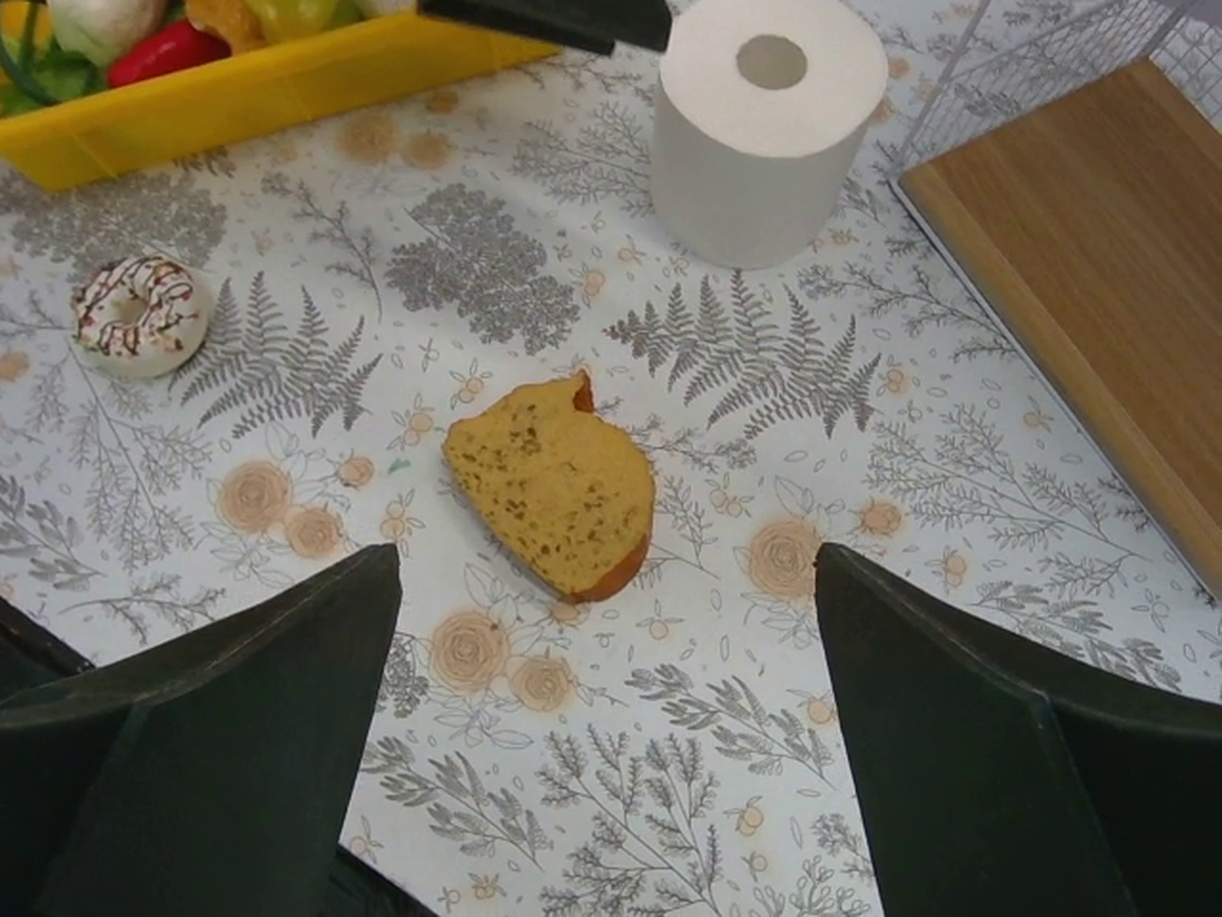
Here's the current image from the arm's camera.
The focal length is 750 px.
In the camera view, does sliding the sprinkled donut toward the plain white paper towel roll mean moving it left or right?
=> right
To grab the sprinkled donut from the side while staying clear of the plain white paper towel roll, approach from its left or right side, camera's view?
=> left
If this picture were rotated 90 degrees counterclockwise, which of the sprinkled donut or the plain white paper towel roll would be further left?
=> the plain white paper towel roll
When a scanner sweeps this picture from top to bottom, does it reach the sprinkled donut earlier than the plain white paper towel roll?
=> no
